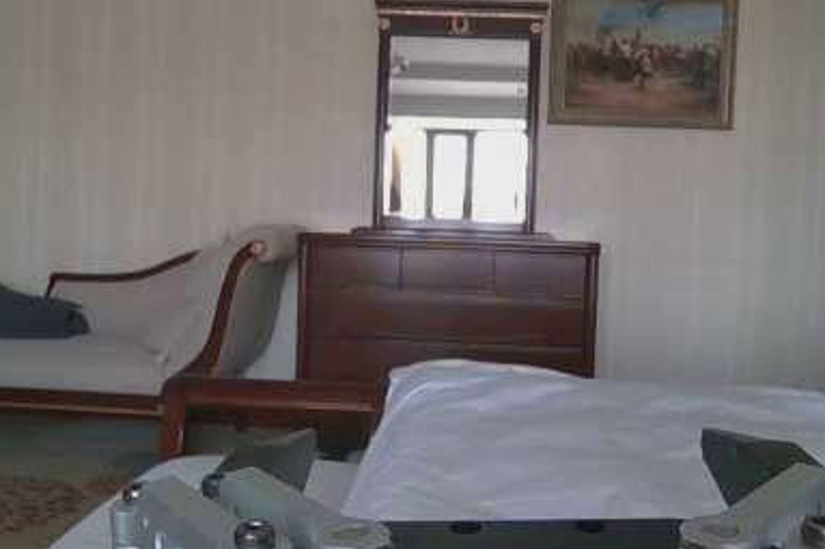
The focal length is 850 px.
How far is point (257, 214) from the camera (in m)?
3.759
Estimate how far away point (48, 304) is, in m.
3.510
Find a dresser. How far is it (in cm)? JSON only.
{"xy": [386, 300], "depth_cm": 328.3}
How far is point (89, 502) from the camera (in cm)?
266.2
